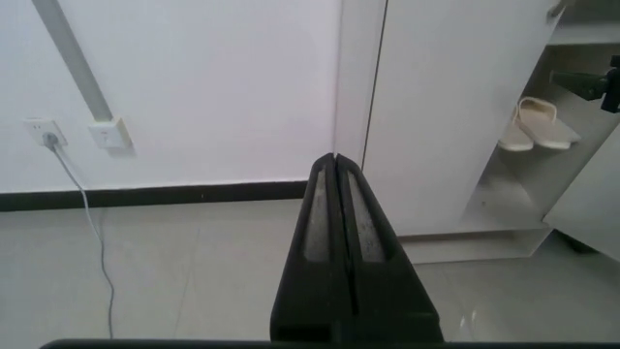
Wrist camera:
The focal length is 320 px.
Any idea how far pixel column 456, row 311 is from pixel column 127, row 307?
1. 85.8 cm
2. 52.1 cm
1. 85.8 cm

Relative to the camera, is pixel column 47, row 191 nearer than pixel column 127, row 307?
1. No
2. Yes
1. No

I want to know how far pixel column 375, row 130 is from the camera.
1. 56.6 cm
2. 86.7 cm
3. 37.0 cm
1. 56.6 cm

